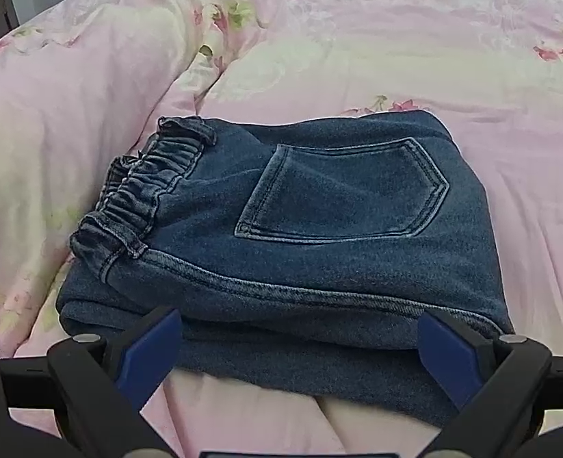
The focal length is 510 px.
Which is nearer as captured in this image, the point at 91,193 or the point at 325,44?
the point at 91,193

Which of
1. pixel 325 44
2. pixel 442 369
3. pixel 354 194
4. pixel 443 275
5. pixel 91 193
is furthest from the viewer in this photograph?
pixel 325 44

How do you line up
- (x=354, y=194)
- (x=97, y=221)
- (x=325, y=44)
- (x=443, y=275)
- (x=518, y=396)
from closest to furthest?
(x=518, y=396) < (x=443, y=275) < (x=97, y=221) < (x=354, y=194) < (x=325, y=44)

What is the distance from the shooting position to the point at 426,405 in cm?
28.7

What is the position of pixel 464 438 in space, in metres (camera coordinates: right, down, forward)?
(0.027, 0.031, 0.067)

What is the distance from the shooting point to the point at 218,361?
0.327 m

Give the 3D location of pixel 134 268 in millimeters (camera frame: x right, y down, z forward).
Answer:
(-96, 26, 323)

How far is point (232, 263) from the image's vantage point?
12.68 inches

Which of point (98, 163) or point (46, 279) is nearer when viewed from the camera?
point (46, 279)

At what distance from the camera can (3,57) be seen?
552mm

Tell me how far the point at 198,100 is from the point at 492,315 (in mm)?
473

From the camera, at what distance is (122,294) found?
1.096ft

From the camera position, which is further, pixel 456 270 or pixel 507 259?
pixel 507 259

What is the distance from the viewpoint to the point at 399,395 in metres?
0.293

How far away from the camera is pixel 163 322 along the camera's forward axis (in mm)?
126

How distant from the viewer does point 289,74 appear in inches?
25.04

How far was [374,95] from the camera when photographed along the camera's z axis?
0.578 m

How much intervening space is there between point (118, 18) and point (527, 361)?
0.696m

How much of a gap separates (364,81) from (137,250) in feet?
1.285

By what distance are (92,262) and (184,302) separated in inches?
2.84

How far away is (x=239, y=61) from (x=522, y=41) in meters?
0.415

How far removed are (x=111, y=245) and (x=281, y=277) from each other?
11.7cm

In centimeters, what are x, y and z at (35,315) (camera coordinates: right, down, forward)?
(-18.8, 6.9, 35.6)
